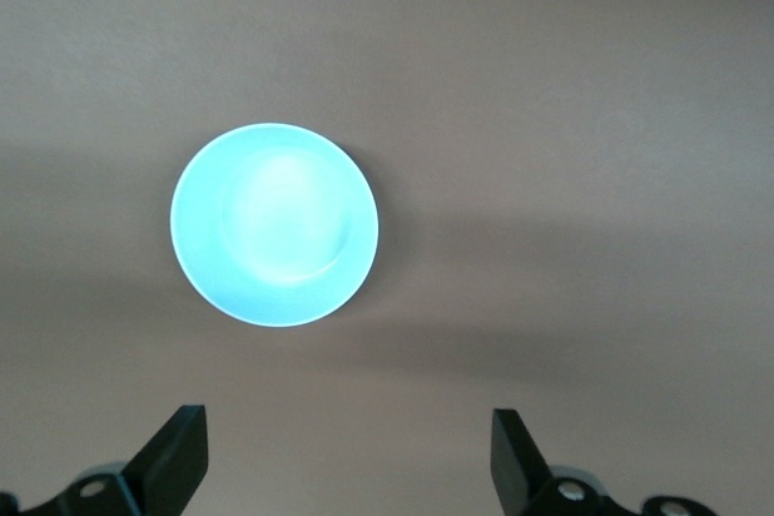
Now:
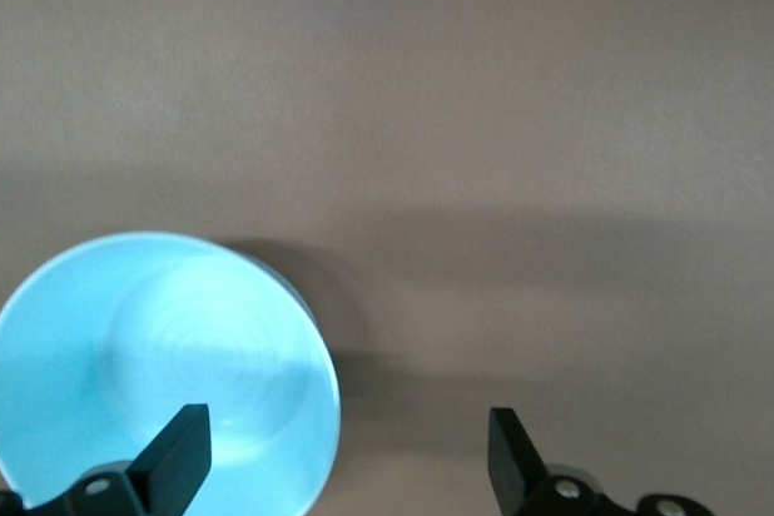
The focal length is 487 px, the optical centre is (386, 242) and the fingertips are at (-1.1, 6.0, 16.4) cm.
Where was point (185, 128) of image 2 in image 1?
[281, 66]
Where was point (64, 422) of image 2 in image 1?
[205, 243]
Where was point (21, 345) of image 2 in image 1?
[192, 191]
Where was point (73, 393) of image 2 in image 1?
[209, 228]
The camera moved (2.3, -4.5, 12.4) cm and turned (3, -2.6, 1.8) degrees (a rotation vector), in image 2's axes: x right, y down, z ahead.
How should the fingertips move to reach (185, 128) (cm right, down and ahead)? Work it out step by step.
In image 1: (281, 66)
Lens distortion: small
Without the rotation = (281, 66) rotated by (-3, 2.6, -1.8) degrees = (301, 99)
Disparity in x = 301 - 185 = 116 px
Pixels from centre = 301 - 386 = -85 px
Depth = (focal length * move right - pixels from centre * move ahead) / disparity = (487 * 2.3 - (-85) * 12.4) / 116 = (1120.1 - (-1054)) / 116 = 2174.1 / 116 = 18.7 cm
Right of the camera = (x - centre x) * depth / focal length = (185 - 386) * 18.7 / 487 = -7.7 cm
Down from the camera = (y - centre y) * depth / focal length = (128 - 242) * 18.7 / 487 = -4.4 cm
Offset = (right, down, depth) - fingertips = (-7.7, -4.4, 18.7) - (-1.1, 6.0, 16.4) = (-6.6, -10.4, 2.3) cm
Between the fingers? no
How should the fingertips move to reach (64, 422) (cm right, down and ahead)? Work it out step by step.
In image 1: (205, 243)
Lens distortion: small
Without the rotation = (205, 243) rotated by (-3, 2.6, -1.8) degrees = (230, 274)
Disparity in x = 230 - 64 = 166 px
Pixels from centre = 230 - 386 = -156 px
Depth = (focal length * move right - pixels from centre * move ahead) / disparity = (487 * 2.3 - (-156) * 12.4) / 166 = (1120.1 - (-1934.4)) / 166 = 3054.5 / 166 = 18.4 cm
Right of the camera ~ -12.3 cm
Down from the camera ~ 6.9 cm
Offset = (right, down, depth) - fingertips = (-12.3, 6.9, 18.4) - (-1.1, 6.0, 16.4) = (-11.2, 0.9, 2.0) cm
Between the fingers? no
